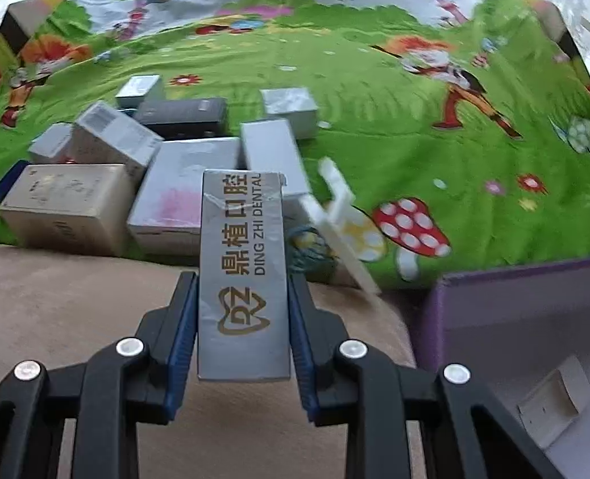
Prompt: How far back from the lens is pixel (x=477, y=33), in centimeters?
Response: About 42.5 cm.

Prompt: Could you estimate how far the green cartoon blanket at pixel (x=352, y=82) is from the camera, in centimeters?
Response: Maybe 37.3 cm.

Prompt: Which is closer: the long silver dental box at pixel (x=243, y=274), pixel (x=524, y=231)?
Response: The long silver dental box at pixel (x=243, y=274) is closer to the camera.

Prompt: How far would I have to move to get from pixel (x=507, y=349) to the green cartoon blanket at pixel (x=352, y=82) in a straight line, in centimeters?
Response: Estimated: 32.1 cm.

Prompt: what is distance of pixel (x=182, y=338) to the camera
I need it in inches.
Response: About 3.4 in from the camera.

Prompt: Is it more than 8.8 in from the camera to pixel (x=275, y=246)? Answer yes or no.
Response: No.

